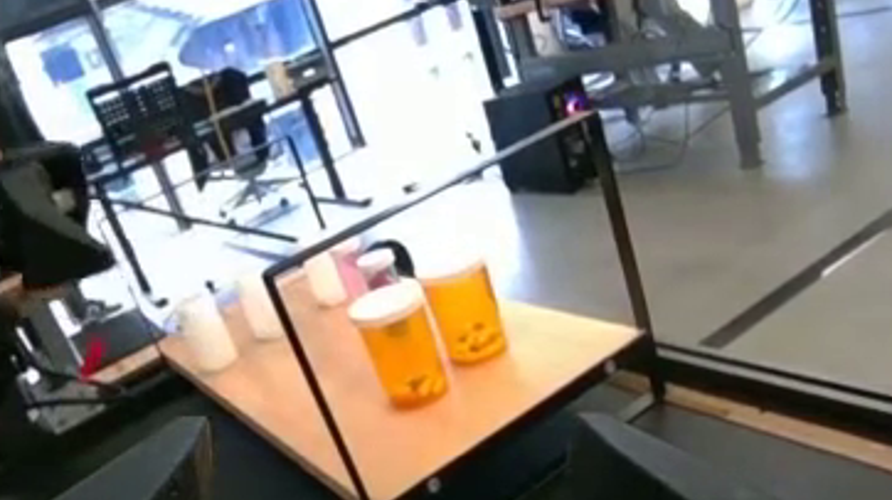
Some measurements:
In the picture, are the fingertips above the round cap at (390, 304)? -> Nope.
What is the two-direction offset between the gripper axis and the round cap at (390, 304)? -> Right: 2.2 cm, then down: 10.4 cm.
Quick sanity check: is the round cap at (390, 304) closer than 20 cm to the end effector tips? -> Nope.
